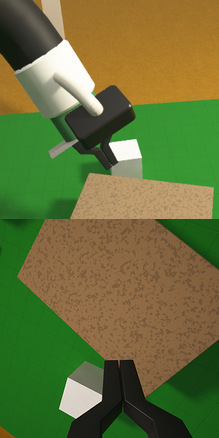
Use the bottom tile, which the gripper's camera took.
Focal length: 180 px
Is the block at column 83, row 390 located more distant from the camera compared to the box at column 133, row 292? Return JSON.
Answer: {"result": true}
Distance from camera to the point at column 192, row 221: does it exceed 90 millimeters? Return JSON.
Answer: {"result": true}
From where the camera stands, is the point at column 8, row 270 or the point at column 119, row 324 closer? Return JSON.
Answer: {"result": "point at column 119, row 324"}
